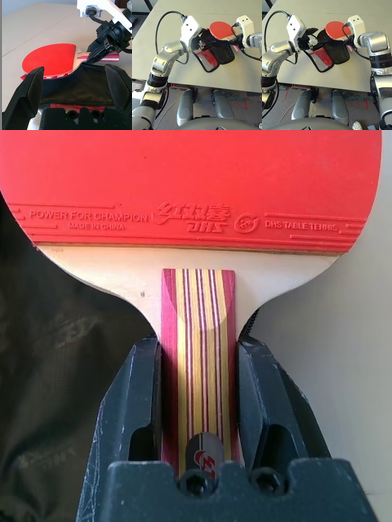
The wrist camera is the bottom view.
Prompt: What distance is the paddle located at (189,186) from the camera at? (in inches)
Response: 3.9 in

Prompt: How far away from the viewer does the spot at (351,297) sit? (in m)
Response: 0.182 m

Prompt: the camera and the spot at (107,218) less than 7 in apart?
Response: yes

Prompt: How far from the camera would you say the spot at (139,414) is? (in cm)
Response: 7.3 cm

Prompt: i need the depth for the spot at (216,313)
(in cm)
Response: 10.0 cm

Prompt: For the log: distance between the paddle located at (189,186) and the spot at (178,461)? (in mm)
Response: 84 mm

